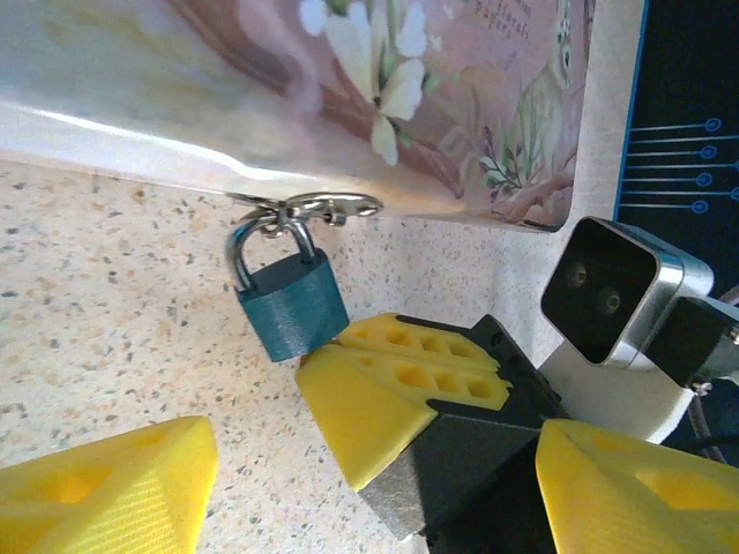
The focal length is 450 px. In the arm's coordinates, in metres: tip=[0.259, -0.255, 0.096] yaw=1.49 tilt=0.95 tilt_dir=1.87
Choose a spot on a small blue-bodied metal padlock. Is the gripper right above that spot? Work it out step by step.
Small blue-bodied metal padlock: pixel (291, 306)
Going straight down, the gripper lands at: (167, 354)
Offset right in the image ≈ 0.005 m
Offset up in the image ≈ 0.023 m
Image right, in the arm's axes = (cos(yaw), sin(yaw)) = (cos(1.49), sin(1.49)) = (0.081, 0.997)
Image up, in the arm's axes = (-sin(yaw), cos(yaw)) = (-0.997, 0.081)
Move = offset right × image right + offset up × image up = 0.005 × (0.081, 0.997) + 0.023 × (-0.997, 0.081) = (-0.023, 0.007) m
Target = tip + move = (0.259, -0.255) + (-0.023, 0.007) = (0.236, -0.248) m
Length of the move = √((-0.023)² + 0.007²) = 0.024 m
Lined up (within 0.02 m)? 0.024 ≥ 0.02, so no
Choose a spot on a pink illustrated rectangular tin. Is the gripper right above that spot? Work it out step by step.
Pink illustrated rectangular tin: pixel (404, 104)
Going straight down, the gripper lands at: (167, 354)
Offset right in the image ≈ 0.008 m
Offset up in the image ≈ 0.068 m
Image right, in the arm's axes = (cos(yaw), sin(yaw)) = (cos(1.49), sin(1.49)) = (0.081, 0.997)
Image up, in the arm's axes = (-sin(yaw), cos(yaw)) = (-0.997, 0.081)
Move = offset right × image right + offset up × image up = 0.008 × (0.081, 0.997) + 0.068 × (-0.997, 0.081) = (-0.067, 0.013) m
Target = tip + move = (0.259, -0.255) + (-0.067, 0.013) = (0.192, -0.242) m
Length of the move = √((-0.067)² + 0.013²) = 0.068 m
Lined up (within 0.02 m)? 0.068 ≥ 0.02, so no
